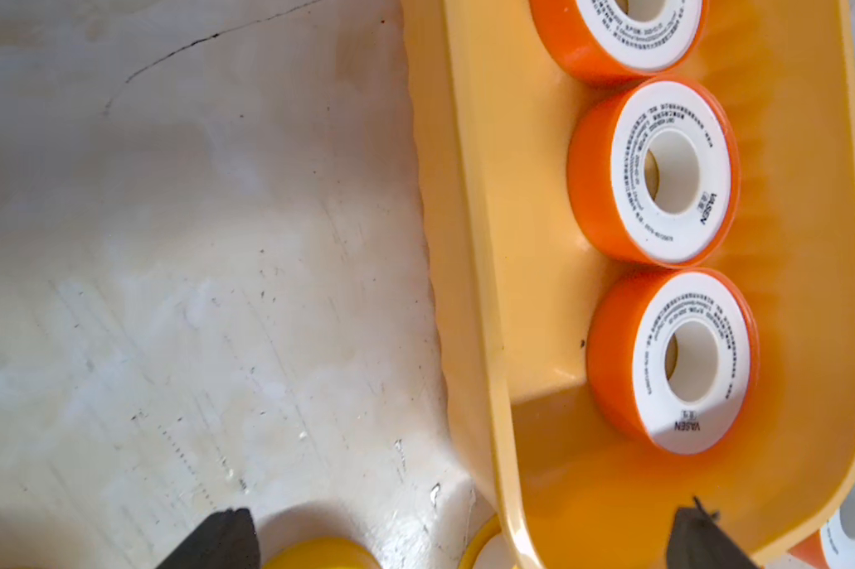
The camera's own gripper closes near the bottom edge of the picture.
* **left or right from the fingertips to the orange-white tape roll at (672, 341):** Right
* **jaw tips to the orange-white tape roll at (672, 341) forward along the tool axis:** 12.4 centimeters
